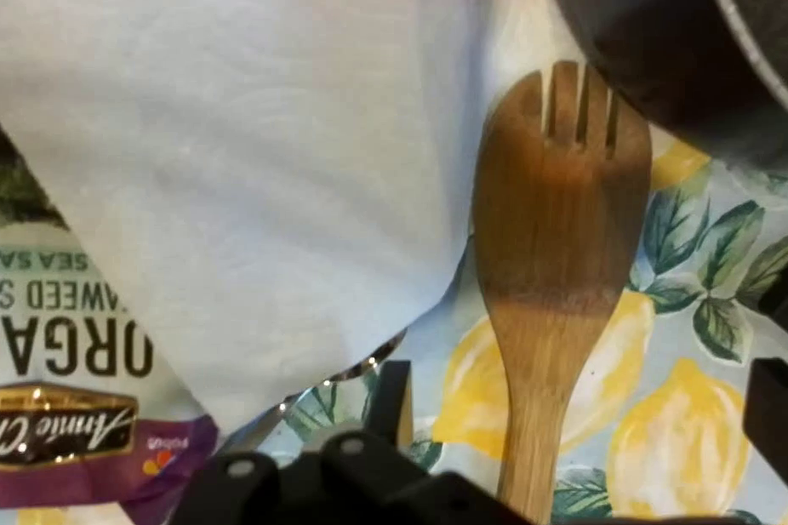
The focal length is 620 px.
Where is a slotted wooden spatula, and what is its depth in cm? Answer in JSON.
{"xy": [556, 231], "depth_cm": 21.0}
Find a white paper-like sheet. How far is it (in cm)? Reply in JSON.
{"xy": [258, 180], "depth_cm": 14.6}
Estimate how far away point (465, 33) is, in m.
0.17
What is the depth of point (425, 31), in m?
0.16
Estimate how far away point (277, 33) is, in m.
0.14
